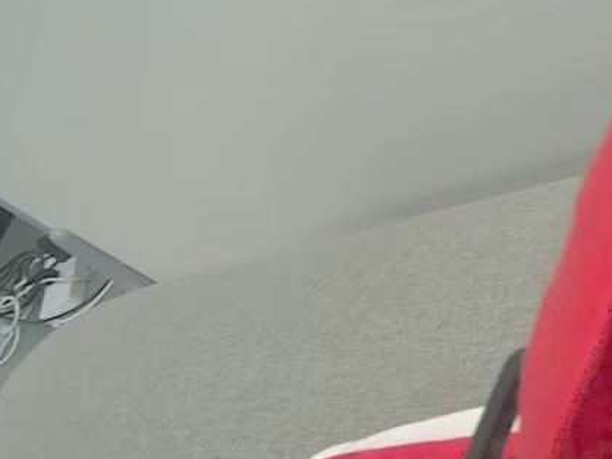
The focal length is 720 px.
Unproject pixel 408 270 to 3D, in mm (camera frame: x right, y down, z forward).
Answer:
(50, 20, 370)

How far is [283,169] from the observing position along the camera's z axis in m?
0.921

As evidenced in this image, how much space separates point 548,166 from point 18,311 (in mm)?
1322

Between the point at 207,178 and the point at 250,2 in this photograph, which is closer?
the point at 250,2

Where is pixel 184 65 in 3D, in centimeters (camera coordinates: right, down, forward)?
(-11.4, -16.4, 82.6)

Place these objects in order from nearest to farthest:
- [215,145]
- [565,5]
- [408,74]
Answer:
[565,5]
[408,74]
[215,145]

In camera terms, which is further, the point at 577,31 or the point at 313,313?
the point at 577,31

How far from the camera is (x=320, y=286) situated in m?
0.418

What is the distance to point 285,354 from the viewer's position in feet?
1.288

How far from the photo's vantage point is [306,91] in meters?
0.789

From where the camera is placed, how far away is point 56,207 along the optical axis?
1.201 metres

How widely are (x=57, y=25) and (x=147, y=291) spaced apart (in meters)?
0.377

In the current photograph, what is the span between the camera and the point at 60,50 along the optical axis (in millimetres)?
883

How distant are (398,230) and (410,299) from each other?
0.067 metres

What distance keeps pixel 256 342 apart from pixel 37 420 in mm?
216

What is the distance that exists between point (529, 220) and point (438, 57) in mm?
377

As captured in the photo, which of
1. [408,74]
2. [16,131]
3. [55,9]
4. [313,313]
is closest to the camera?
[313,313]

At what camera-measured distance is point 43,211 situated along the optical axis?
1223 mm

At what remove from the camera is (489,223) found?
35.2 centimetres

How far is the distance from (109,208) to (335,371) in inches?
33.72

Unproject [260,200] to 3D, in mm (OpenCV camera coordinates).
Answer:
(-52, -36, 1000)

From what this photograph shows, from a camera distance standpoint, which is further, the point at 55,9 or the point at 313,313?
the point at 55,9

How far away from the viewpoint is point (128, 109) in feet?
3.040
